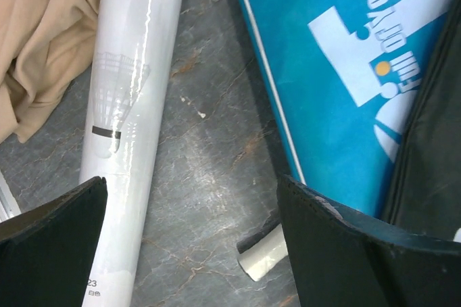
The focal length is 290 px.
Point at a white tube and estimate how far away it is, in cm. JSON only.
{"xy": [138, 13], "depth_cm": 22.0}
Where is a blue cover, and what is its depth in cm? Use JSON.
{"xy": [344, 36], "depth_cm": 23.7}
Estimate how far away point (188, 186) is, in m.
0.304
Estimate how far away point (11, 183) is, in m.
0.320
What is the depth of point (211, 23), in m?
0.271
